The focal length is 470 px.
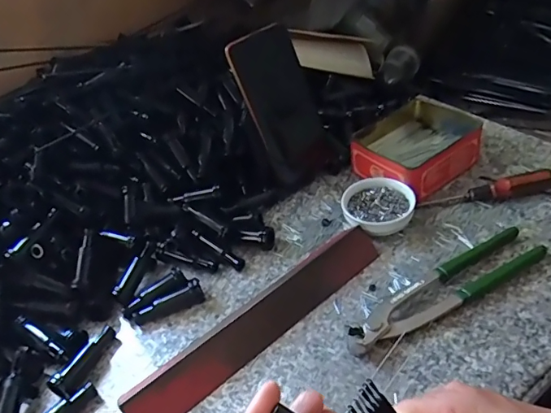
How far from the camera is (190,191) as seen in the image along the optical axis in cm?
52.7

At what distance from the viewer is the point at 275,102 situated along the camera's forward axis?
1.774 ft

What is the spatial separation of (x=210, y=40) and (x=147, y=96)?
195 mm

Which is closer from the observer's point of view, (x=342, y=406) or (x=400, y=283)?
(x=342, y=406)

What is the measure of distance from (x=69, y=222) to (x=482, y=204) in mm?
436

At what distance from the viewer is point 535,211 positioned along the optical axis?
47.3 cm

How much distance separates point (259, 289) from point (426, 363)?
0.536 feet

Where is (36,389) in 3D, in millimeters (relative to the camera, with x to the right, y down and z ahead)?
(-205, 157, 400)

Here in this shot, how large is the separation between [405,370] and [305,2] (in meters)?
0.56

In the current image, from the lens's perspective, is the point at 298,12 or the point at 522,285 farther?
the point at 298,12

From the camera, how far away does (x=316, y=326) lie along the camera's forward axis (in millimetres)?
409

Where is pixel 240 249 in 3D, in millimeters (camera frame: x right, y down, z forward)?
(-37, 46, 493)

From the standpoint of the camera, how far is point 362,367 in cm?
37.1

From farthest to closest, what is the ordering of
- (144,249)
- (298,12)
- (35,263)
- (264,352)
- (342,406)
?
1. (298,12)
2. (144,249)
3. (35,263)
4. (264,352)
5. (342,406)

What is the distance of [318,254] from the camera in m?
0.45

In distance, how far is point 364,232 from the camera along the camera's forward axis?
46.1 centimetres

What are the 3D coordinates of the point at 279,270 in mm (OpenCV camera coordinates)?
(4, 64, 467)

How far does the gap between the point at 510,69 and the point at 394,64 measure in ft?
0.52

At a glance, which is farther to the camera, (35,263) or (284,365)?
(35,263)

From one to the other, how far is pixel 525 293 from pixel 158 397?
0.32 m

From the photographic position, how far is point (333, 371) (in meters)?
0.37

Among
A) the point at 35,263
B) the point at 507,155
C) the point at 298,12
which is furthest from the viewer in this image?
the point at 298,12

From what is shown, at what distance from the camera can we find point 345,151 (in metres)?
0.57
